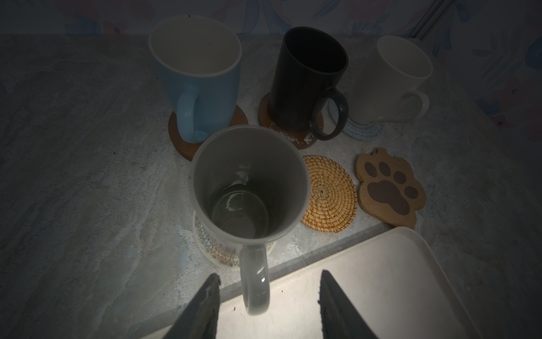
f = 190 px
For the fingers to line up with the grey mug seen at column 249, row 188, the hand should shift 2 cm left.
